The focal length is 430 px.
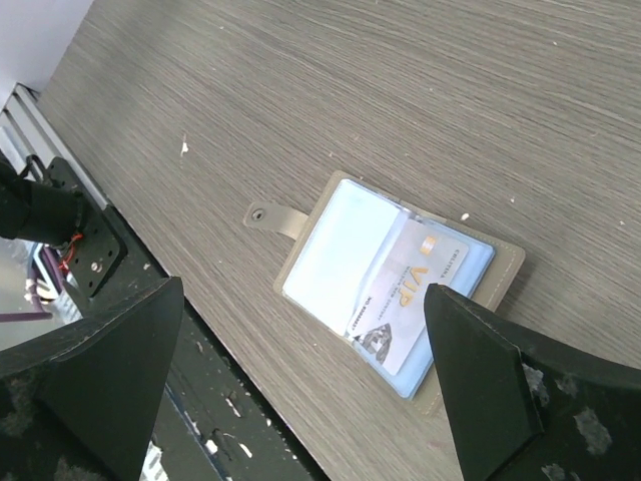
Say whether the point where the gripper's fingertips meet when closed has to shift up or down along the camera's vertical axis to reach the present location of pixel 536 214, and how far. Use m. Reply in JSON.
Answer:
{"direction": "up", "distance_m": 0.032}

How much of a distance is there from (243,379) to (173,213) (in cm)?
17.3

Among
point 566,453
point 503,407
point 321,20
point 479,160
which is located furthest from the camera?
point 321,20

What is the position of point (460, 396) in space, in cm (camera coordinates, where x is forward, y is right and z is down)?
(11.6, 3.7, 4.2)

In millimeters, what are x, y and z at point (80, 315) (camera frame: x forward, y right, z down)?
(446, -253, 79)

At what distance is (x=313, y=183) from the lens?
1.112 feet

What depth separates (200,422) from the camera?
34.7 cm

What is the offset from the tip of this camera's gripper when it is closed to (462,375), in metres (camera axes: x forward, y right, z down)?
(-0.034, 0.045, 0.018)

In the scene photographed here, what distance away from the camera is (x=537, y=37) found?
279 millimetres

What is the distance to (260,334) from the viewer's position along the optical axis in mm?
336

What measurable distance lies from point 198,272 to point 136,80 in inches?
10.13

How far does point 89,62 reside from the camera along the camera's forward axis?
54.7 centimetres

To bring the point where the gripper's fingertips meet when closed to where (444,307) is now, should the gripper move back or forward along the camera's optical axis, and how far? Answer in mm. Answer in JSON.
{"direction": "back", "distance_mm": 19}

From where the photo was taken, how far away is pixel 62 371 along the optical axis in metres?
0.078

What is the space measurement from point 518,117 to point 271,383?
24.9 centimetres

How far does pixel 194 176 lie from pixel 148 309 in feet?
1.003

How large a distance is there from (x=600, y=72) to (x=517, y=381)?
0.247 metres

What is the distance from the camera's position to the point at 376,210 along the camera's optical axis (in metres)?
0.296

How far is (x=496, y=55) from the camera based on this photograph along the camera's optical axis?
11.38 inches

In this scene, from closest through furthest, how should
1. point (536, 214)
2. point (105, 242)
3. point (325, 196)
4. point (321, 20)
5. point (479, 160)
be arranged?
point (536, 214) < point (479, 160) < point (325, 196) < point (321, 20) < point (105, 242)

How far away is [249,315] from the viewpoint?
34.4 cm

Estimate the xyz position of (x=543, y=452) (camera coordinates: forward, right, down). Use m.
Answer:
(0.076, 0.039, 0.037)

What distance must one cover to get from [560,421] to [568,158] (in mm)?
226

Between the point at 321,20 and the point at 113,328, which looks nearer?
the point at 113,328

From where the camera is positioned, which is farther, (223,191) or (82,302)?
(82,302)

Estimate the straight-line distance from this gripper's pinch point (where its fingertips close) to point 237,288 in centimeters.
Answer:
21.6
